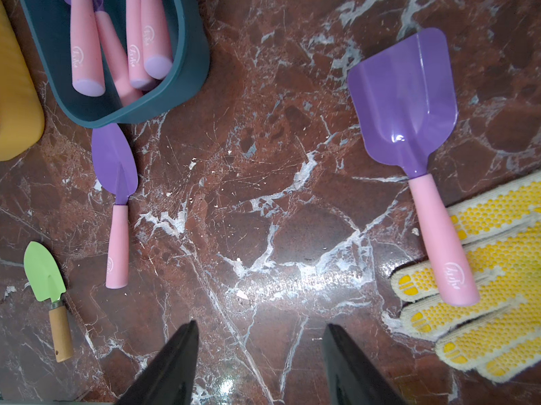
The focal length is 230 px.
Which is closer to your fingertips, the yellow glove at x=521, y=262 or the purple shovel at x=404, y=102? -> Go with the purple shovel.
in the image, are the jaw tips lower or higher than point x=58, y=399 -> In the image, the jaw tips appear higher than point x=58, y=399.
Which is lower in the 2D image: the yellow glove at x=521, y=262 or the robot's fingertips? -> The robot's fingertips are lower in the 2D image.
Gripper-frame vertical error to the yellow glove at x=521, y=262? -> Shift 3.4 cm down.
